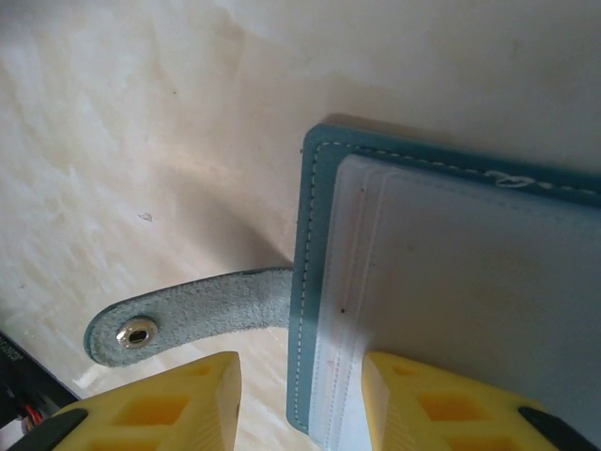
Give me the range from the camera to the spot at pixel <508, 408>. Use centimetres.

6.3 cm

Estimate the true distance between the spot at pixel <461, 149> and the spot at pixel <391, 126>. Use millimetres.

15 mm

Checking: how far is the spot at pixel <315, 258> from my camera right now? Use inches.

3.6 in

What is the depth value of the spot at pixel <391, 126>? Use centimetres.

7.7 cm

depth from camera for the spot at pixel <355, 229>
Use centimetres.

8.1 cm

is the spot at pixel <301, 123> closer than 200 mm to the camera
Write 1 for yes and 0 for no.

1

